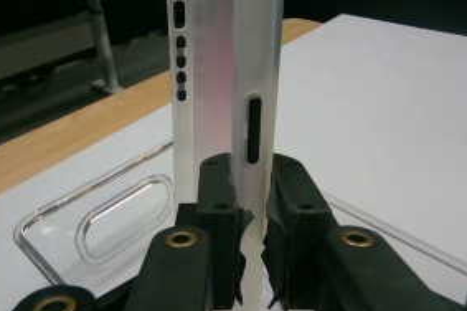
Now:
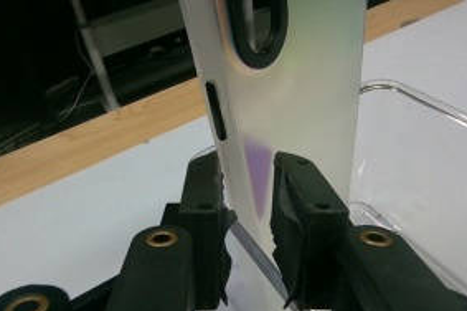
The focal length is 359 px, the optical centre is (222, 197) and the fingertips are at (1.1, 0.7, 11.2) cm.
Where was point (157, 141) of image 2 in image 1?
[2, 198]
